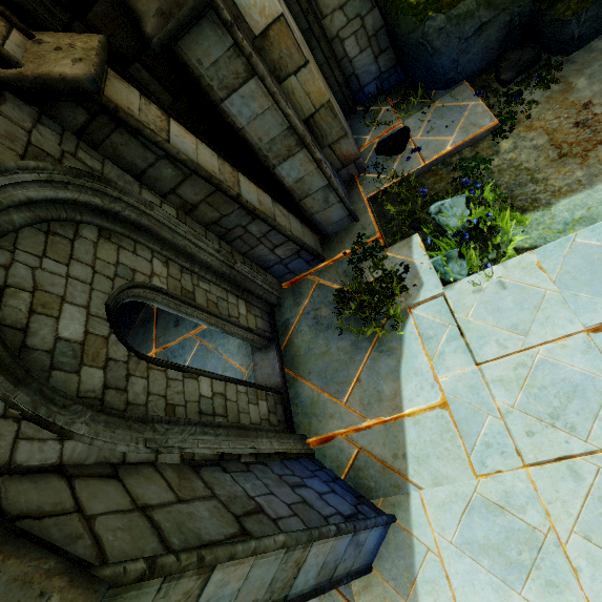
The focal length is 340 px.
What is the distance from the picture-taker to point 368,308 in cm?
509

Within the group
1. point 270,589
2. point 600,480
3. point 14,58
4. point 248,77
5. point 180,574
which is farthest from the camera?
point 248,77

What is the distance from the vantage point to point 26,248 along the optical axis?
2820mm

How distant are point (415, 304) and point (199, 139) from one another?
363 centimetres

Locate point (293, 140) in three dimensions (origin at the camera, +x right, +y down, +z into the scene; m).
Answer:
(-0.10, -2.16, 4.60)

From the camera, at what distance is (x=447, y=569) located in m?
3.55

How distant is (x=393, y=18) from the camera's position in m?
5.49

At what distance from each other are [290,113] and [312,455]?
4567 millimetres

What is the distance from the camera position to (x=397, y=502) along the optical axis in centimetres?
402

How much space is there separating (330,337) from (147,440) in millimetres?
3168

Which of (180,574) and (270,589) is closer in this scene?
(180,574)

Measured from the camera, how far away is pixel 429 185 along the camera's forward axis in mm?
5648

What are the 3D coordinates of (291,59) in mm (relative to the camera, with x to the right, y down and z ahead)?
(-121, -3158, 4498)

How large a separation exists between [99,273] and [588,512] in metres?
5.30

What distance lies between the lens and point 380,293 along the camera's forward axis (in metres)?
4.85

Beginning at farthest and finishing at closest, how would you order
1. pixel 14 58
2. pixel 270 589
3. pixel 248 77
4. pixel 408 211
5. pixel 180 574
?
1. pixel 408 211
2. pixel 248 77
3. pixel 14 58
4. pixel 270 589
5. pixel 180 574

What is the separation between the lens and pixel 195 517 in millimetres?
2272

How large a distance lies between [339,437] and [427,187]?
4.23 metres

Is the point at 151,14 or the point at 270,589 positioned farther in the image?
the point at 151,14

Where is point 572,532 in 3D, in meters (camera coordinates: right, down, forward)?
(2.63, 2.25, 3.20)

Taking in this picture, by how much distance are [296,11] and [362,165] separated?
2510 mm

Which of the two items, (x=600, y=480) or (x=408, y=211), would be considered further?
(x=408, y=211)

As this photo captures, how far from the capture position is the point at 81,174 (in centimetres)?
328
